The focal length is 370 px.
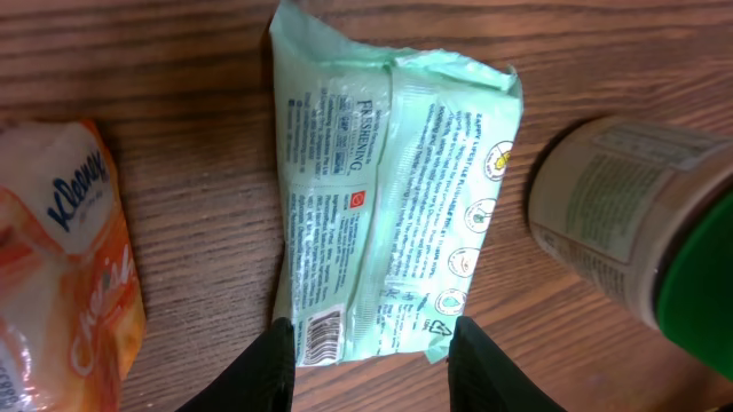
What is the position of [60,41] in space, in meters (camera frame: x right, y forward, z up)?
(-0.079, 0.095, 0.042)

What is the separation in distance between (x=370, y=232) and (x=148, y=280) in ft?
0.26

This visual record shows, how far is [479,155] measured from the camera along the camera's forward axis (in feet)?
0.37

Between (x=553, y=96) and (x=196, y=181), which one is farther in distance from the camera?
(x=553, y=96)

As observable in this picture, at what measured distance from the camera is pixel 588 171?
0.13 metres

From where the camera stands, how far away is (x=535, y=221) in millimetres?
155

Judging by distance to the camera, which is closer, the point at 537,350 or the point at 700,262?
the point at 700,262

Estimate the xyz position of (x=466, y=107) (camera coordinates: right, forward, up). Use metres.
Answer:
(0.028, 0.105, 0.028)

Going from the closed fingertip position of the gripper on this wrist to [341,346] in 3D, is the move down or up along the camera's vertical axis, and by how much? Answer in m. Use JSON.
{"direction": "down", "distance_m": 0.019}

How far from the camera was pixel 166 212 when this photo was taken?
0.392 ft

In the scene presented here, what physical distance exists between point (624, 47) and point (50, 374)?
0.669 ft

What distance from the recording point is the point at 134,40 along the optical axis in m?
0.10

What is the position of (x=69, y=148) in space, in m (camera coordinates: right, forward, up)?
(-0.071, 0.087, 0.014)

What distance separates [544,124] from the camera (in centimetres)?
14.8

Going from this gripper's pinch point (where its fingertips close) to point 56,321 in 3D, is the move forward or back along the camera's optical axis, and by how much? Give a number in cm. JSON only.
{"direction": "back", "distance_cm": 2.1}

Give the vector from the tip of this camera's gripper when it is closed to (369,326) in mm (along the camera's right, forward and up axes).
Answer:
(1, 43, -11)

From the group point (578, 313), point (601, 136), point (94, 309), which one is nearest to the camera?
point (94, 309)

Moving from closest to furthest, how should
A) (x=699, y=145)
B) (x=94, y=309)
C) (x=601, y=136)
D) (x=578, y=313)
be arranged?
(x=94, y=309) < (x=699, y=145) < (x=601, y=136) < (x=578, y=313)

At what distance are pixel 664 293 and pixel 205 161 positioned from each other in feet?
0.47

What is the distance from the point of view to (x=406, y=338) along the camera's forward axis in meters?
0.15

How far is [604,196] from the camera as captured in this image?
126mm

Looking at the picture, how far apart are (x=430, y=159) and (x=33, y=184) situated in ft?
0.30

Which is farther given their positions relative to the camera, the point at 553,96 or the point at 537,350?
the point at 537,350

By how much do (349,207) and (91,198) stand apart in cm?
6.6

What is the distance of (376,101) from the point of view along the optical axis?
3.90 inches

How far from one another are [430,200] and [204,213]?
0.243ft

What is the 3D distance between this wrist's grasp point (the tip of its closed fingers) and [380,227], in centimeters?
3.6
